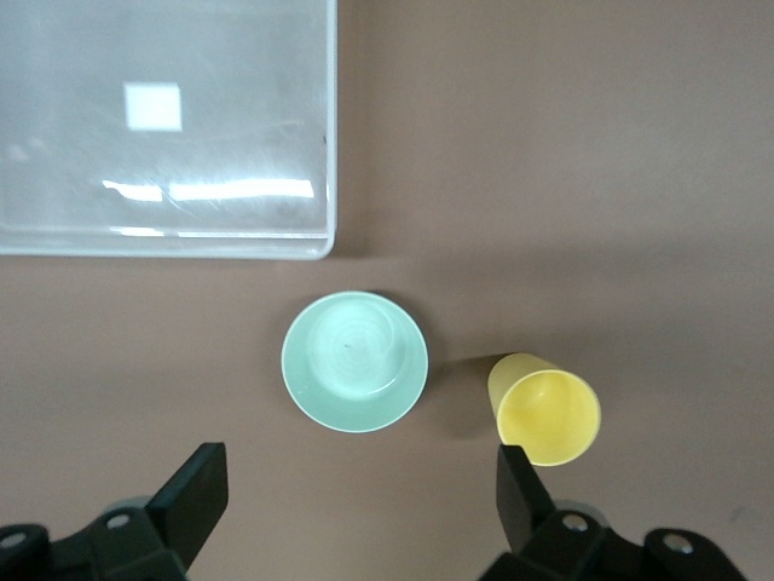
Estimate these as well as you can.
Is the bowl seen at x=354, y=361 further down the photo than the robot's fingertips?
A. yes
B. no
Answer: B
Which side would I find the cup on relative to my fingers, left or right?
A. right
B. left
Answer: A
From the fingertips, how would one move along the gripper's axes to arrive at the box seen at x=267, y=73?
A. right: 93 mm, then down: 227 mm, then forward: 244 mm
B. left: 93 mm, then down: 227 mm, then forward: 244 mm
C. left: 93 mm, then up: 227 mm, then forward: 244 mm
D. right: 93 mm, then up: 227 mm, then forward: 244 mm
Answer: C
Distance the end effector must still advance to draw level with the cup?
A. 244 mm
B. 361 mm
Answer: A
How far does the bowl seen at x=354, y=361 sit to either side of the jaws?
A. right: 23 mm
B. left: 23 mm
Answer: B
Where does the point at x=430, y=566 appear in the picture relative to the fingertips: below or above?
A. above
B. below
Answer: B
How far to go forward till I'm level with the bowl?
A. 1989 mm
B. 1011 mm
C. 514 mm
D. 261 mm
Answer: D
